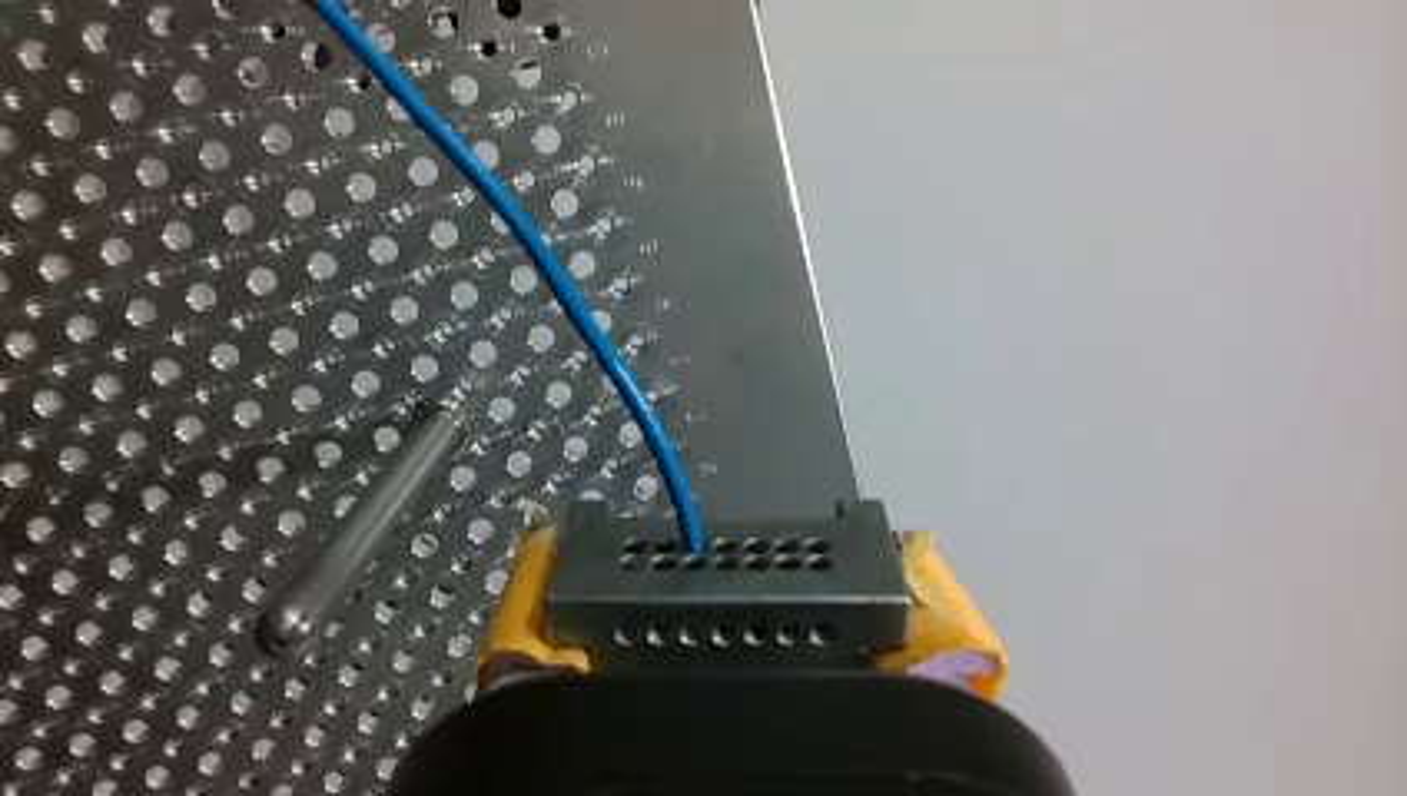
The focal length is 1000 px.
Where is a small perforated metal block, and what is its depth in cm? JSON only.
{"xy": [788, 598], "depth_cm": 11.2}
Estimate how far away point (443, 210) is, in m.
0.32
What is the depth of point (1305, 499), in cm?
37.2
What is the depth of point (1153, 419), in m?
0.36
